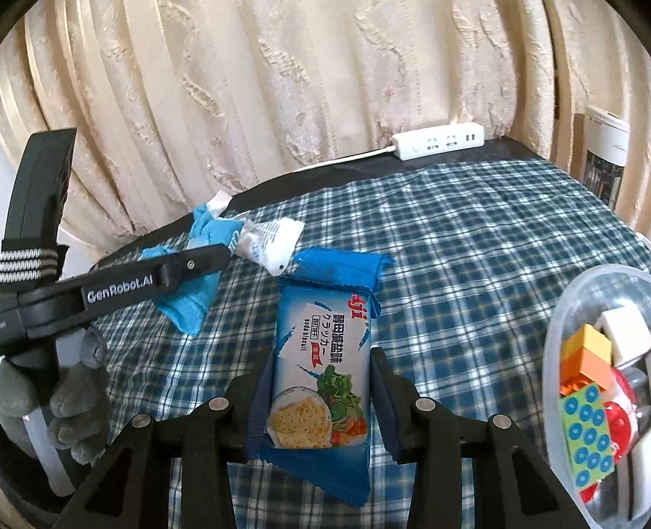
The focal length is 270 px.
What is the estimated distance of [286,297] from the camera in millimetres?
129

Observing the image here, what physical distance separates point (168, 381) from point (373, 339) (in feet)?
0.661

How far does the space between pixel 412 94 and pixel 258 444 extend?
0.510 m

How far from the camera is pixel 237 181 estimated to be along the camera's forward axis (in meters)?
0.503

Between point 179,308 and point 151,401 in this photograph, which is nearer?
point 179,308

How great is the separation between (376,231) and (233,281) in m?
0.176

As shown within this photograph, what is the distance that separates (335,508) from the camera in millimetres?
109

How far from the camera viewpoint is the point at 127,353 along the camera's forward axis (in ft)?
0.853

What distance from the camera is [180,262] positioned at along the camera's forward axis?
0.139 m

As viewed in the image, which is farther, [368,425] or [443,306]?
[443,306]

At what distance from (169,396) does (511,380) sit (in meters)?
0.287

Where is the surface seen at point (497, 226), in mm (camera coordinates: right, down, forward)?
(188, -45, 247)

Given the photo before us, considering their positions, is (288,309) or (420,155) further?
(420,155)

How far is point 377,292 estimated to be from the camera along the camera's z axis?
0.754ft

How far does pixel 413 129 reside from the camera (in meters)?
0.432

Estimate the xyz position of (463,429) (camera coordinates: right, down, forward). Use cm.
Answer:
(4.3, 4.9, 6.2)

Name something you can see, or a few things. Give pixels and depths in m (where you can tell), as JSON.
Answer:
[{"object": "white plastic packet", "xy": [272, 243], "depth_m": 0.289}, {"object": "dark blue packet", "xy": [341, 269], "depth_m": 0.234}, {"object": "pouch", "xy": [190, 302], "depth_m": 0.157}, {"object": "clear plastic tub", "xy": [580, 319]}, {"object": "blue soda-cracker packet", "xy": [324, 371], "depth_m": 0.104}, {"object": "white power strip", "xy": [439, 146], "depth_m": 0.417}]

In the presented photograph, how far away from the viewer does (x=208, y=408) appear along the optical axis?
67mm
